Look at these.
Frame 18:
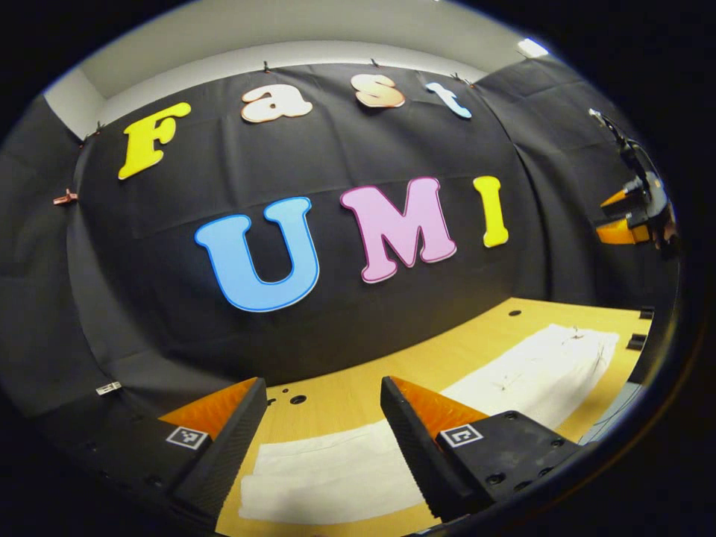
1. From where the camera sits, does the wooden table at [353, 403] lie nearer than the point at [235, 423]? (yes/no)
No.
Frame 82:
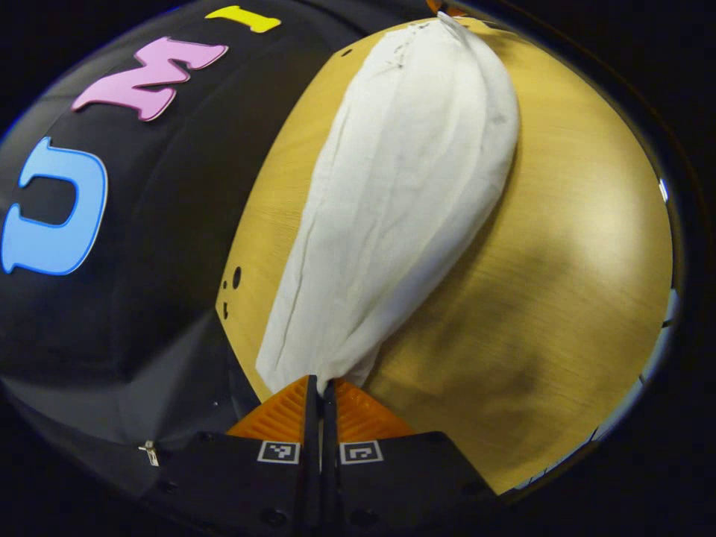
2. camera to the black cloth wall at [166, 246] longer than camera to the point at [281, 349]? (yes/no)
Yes.
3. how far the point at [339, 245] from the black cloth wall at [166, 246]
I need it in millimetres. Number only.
437
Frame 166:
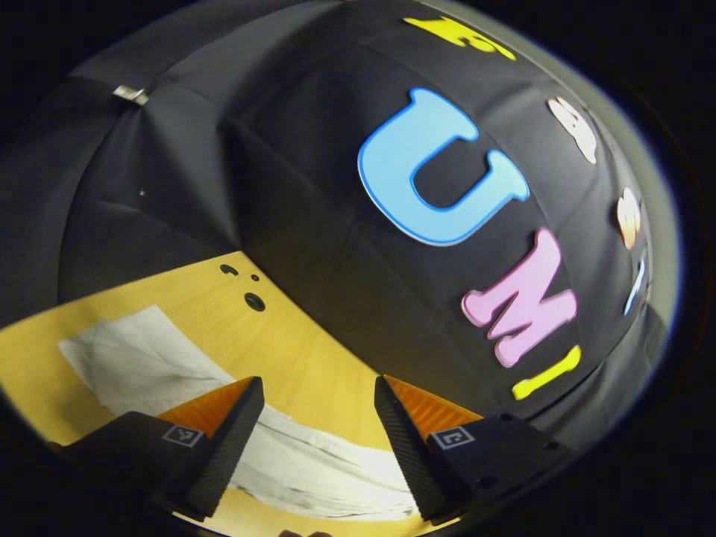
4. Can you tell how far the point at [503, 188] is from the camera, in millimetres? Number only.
379
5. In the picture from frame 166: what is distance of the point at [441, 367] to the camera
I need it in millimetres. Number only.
557
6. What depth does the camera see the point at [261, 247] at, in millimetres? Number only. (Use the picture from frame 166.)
550
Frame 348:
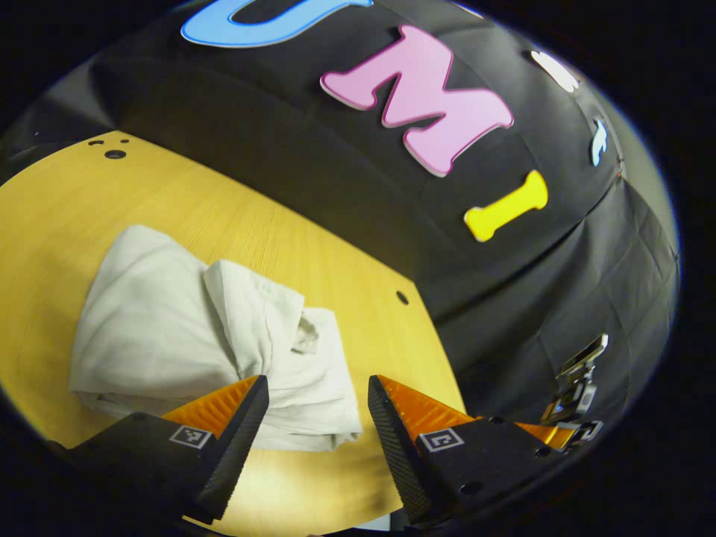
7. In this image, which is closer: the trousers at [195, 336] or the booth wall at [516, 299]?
trousers
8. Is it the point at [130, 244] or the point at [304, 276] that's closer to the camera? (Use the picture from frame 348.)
point at [130, 244]
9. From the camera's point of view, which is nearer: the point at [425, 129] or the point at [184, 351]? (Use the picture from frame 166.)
point at [184, 351]
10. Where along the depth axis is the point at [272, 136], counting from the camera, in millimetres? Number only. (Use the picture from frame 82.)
528
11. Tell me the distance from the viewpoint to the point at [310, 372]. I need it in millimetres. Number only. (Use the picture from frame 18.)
702
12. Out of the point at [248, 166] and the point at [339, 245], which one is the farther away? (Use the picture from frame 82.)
point at [248, 166]
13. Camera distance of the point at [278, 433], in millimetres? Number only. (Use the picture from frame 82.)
74
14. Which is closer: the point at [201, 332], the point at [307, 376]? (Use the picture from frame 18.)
point at [201, 332]
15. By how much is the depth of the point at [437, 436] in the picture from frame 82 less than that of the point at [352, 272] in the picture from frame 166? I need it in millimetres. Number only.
433
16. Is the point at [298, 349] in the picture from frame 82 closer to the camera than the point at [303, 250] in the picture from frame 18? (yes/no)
Yes.
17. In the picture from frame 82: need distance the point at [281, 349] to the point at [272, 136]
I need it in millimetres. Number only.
602
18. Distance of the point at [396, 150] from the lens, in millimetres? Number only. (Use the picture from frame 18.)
662
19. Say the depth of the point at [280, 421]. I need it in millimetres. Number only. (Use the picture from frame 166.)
247
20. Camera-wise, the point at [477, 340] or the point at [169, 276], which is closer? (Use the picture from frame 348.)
point at [169, 276]
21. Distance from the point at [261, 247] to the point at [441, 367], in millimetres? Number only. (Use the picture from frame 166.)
585
